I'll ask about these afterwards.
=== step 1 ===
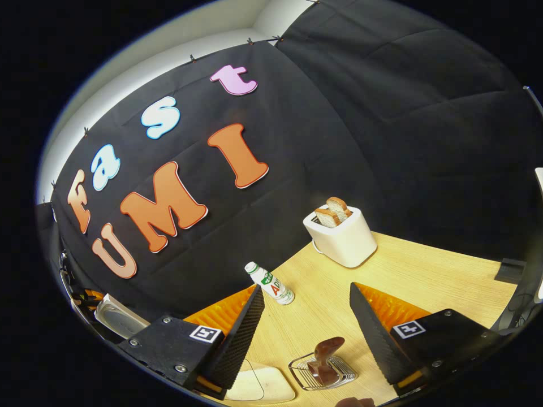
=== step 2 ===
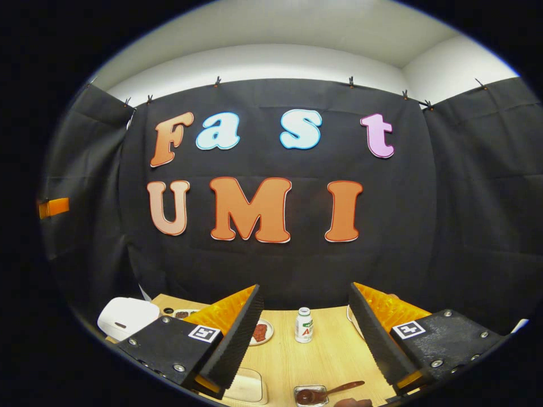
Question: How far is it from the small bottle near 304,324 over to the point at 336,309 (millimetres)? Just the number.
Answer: 325

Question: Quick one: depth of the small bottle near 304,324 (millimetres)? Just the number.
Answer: 421

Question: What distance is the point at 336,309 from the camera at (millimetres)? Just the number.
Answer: 647

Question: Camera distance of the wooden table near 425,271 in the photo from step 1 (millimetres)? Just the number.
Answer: 255

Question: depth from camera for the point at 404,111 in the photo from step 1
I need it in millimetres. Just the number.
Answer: 484

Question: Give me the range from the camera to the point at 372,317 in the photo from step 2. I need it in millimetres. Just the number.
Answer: 74

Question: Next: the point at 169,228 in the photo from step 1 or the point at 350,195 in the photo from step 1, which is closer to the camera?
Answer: point at 169,228 in the photo from step 1

